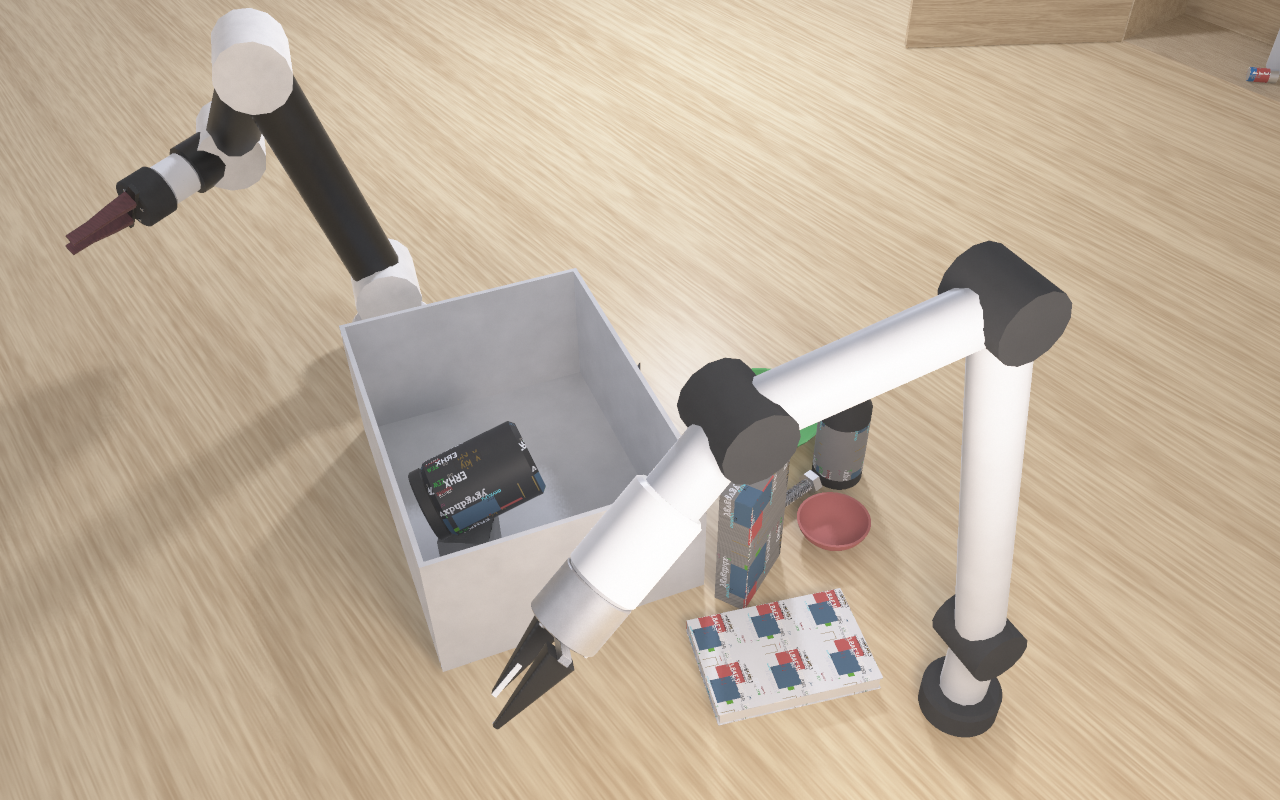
real distance the box near (x=749, y=536) to the bowl near (x=833, y=521)	0.7 feet
depth to the book near (x=782, y=656)	3.8 feet
the bowl near (x=833, y=521) distance from lens	4.3 feet
the point at (x=822, y=442) / the book near (x=782, y=656) distance	0.9 feet
the point at (x=940, y=697) to the point at (x=928, y=534) straight line	0.8 feet
the jar near (x=476, y=481) camera distance	3.9 feet
camera-to-box near (x=749, y=536) distance	3.8 feet
